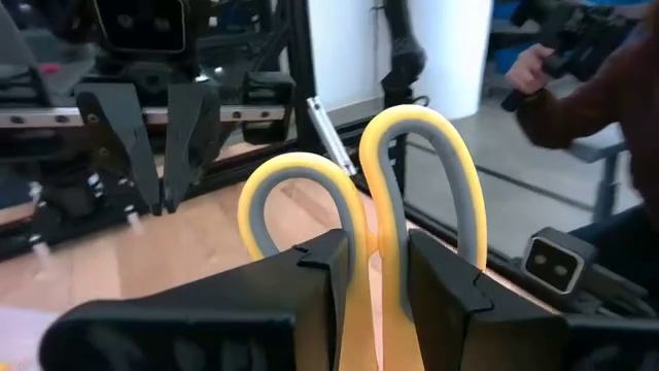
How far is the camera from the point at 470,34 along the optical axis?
8.625 feet

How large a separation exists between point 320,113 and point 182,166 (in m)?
0.411

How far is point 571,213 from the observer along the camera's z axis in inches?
66.73

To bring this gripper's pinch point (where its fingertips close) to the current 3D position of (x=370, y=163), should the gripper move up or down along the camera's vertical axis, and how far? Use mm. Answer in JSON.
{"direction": "up", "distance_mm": 27}

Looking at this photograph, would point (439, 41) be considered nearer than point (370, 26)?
Yes

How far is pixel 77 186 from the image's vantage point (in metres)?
0.442

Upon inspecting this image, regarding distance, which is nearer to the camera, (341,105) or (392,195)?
(392,195)

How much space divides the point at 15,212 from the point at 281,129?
0.517 m

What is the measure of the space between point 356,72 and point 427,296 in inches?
138.17

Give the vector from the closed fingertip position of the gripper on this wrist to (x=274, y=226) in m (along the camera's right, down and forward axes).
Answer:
(-0.087, 0.030, 0.333)

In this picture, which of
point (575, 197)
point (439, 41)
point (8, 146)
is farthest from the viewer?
point (439, 41)

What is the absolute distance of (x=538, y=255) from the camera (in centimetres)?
29.8

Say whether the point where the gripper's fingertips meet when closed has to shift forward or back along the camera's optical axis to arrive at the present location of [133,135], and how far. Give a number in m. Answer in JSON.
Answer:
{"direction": "forward", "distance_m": 0.073}

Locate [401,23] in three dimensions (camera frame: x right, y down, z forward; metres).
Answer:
(0.145, -0.351, 0.703)

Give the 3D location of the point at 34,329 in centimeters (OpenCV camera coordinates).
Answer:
(-25.3, 11.9, 28.1)

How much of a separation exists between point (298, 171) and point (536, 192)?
2145 millimetres

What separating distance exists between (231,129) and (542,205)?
1.948 m

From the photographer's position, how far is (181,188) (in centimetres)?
17.9

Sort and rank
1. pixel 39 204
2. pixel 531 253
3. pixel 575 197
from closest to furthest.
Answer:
pixel 531 253 → pixel 39 204 → pixel 575 197

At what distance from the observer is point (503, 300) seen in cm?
6.2

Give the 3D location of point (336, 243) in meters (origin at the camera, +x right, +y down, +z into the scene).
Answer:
(0.001, 0.014, 0.088)

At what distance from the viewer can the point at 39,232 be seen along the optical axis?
0.437 m

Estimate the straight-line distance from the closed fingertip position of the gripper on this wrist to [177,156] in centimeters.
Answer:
12.7

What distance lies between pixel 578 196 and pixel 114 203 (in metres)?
2.115

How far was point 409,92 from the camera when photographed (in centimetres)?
71.5

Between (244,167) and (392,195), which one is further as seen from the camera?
(244,167)

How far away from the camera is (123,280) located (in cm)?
37.2
